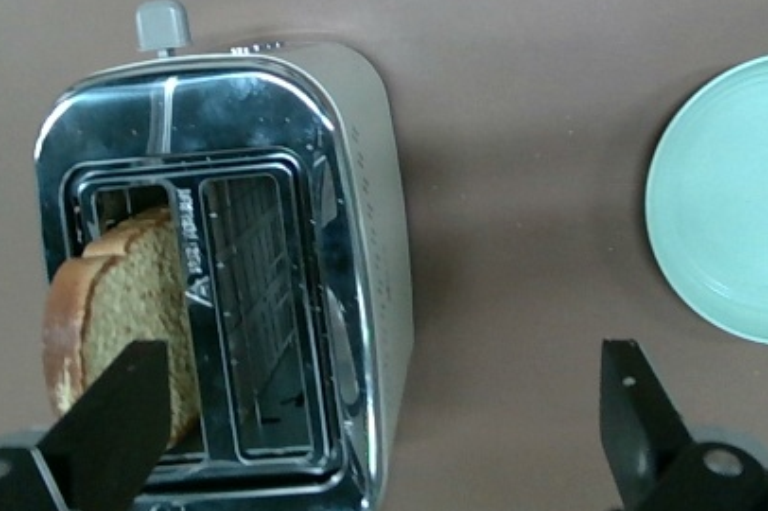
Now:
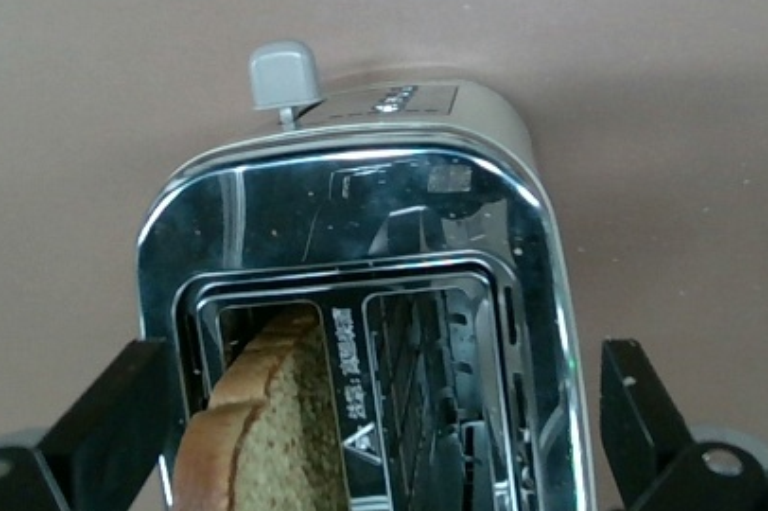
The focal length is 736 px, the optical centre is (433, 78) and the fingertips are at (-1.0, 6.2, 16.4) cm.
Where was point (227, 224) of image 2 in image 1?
[100, 125]
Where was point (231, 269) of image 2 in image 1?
[103, 159]
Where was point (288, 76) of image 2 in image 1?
[165, 25]
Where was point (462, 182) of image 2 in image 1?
[268, 95]
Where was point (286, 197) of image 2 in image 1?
[143, 106]
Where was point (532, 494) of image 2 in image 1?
[327, 336]
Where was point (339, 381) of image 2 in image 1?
[182, 244]
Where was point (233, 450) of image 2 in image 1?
[92, 280]
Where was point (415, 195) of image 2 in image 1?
[235, 105]
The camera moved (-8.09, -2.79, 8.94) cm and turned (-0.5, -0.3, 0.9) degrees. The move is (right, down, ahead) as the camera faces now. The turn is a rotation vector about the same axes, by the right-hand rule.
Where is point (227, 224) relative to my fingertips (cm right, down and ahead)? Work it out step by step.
Same point in image 1: (100, 125)
Lens distortion: small
Corrected for the turn = (100, 125) rotated by (0.5, 0.3, -0.9) degrees = (106, 124)
Shift in x = 106 - 227 = -121 px
Pixels from centre = 106 - 433 = -327 px
Depth = (focal length * move right - pixels from centre * move ahead) / shift = (736 * (-8.09) - (-327) * 8.94) / (-121) = (-5954.24 - (-2923.38)) / (-121) = -3030.86 / (-121) = 25.0 cm
Right of the camera = (x - centre x) * depth / focal length = (227 - 433) * 25.0 / 736 = -7.0 cm
Down from the camera = (y - centre y) * depth / focal length = (224 - 78) * 25.0 / 736 = 5.0 cm
Offset = (right, down, depth) - fingertips = (-7.0, 5.0, 25.0) - (-1.0, 6.2, 16.4) = (-6.0, -1.2, 8.6) cm
Would closing now pinch that exact spot? no
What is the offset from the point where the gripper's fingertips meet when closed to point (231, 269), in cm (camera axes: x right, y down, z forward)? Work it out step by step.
Same point in image 1: (103, 159)
Lens distortion: small
Corrected for the turn = (103, 159) rotated by (0.5, 0.3, -0.9) degrees = (109, 157)
Shift in x = 109 - 231 = -122 px
Pixels from centre = 109 - 433 = -324 px
Depth = (focal length * move right - pixels from centre * move ahead) / shift = (736 * (-8.09) - (-324) * 8.94) / (-122) = (-5954.24 - (-2896.56)) / (-122) = -3057.68 / (-122) = 25.1 cm
Right of the camera = (x - centre x) * depth / focal length = (231 - 433) * 25.1 / 736 = -6.9 cm
Down from the camera = (y - centre y) * depth / focal length = (269 - 78) * 25.1 / 736 = 6.5 cm
Offset = (right, down, depth) - fingertips = (-6.9, 6.5, 25.1) - (-1.0, 6.2, 16.4) = (-5.9, 0.3, 8.7) cm
Would closing now pinch that exact spot? no
